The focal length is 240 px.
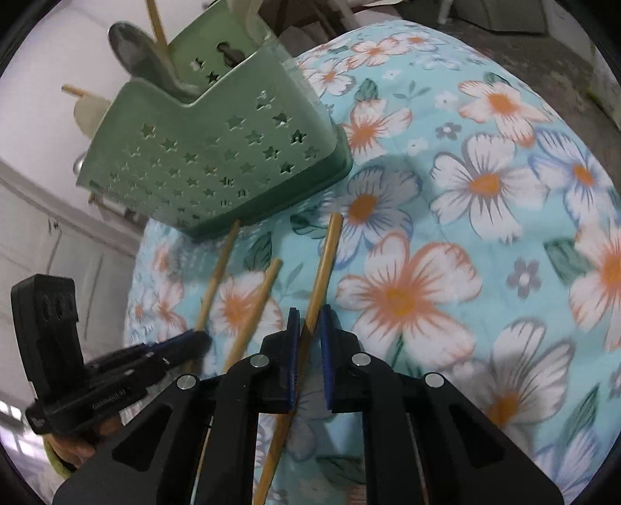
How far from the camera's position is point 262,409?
0.065 metres

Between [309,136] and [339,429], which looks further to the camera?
[309,136]

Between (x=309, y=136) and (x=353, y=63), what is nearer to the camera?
(x=309, y=136)

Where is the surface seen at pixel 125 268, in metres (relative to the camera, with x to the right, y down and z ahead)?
(-1.377, 0.088, 1.420)

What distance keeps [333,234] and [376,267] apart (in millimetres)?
33

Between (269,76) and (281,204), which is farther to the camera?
(281,204)

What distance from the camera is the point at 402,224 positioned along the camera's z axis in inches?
4.52

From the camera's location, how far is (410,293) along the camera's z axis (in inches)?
3.97

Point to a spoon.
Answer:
(128,42)

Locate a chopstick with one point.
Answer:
(156,23)

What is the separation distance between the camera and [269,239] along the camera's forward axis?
16.3cm

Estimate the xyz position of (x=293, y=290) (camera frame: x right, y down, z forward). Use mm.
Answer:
(-8, 19, 137)

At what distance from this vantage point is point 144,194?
14.7cm

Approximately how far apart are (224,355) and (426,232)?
14.5 centimetres

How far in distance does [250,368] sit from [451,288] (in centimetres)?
8.8

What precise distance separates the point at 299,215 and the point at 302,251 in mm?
29

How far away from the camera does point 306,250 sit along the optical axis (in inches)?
5.62

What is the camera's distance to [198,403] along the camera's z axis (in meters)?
0.061

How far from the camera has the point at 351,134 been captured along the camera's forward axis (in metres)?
0.165
